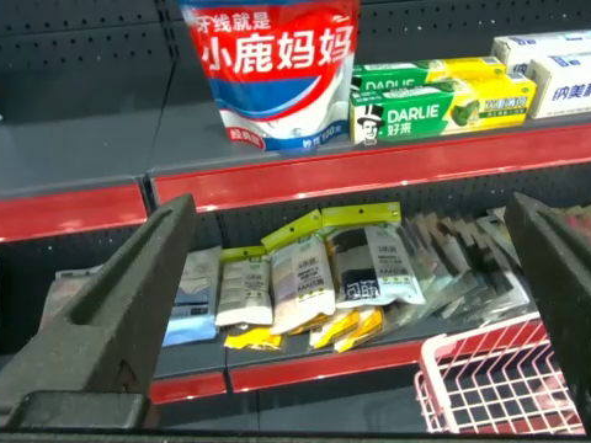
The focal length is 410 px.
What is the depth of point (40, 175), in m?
0.40
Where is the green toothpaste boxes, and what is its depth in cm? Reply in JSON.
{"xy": [442, 105], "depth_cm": 39.8}
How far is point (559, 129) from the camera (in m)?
0.43
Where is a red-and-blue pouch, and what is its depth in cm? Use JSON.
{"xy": [276, 68], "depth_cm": 35.3}
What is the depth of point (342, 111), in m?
0.41
